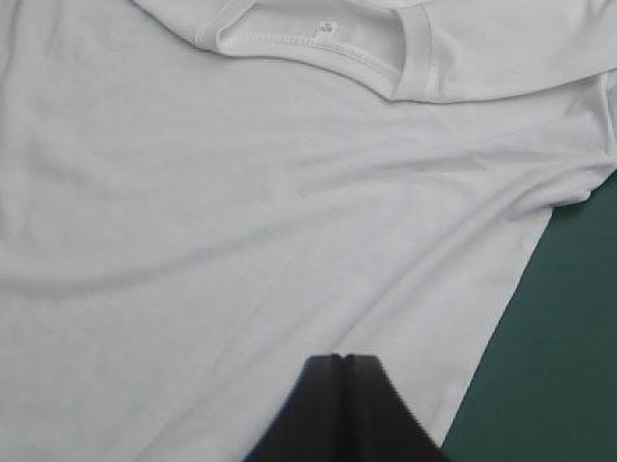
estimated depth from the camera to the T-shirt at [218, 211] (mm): 461
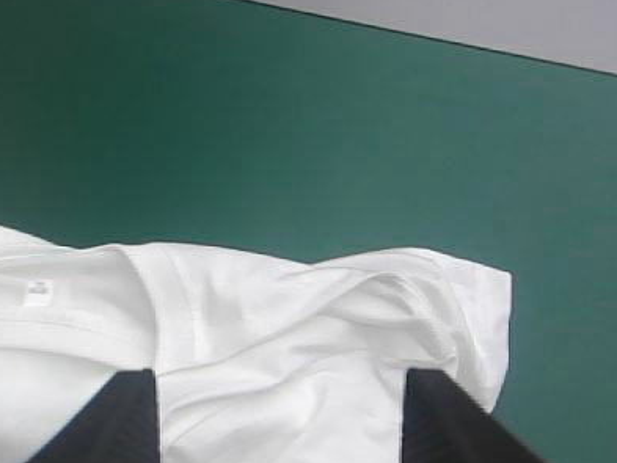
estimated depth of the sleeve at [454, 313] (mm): 436
